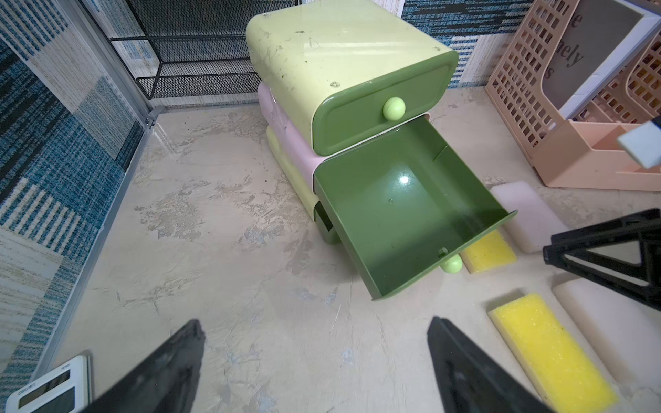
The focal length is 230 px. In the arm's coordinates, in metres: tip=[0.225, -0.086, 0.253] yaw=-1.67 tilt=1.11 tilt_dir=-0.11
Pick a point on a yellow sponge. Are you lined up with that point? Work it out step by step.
Yellow sponge: at (570, 383)
Spot straight below the gripper: (318, 367)
Error right in the picture ~ 0.292 m
Error up in the picture ~ -0.016 m
Picture right, in the arm's axes = (cos(yaw), sin(yaw)) = (cos(-1.67), sin(-1.67)) = (-0.099, -0.995)
Picture up, in the arm's axes = (-sin(yaw), cos(yaw)) = (0.995, -0.099)
Move = error right * picture right + error up * picture up = 0.292 * (-0.099, -0.995) + (-0.016) * (0.995, -0.099) = (-0.045, -0.289) m
New position = tip + move = (0.225, -0.086) + (-0.045, -0.289) = (0.180, -0.375) m
Distance to move = sqrt((-0.045)**2 + (-0.289)**2) = 0.292 m
Lined up (within 0.02 m)? 0.292 >= 0.02, so no
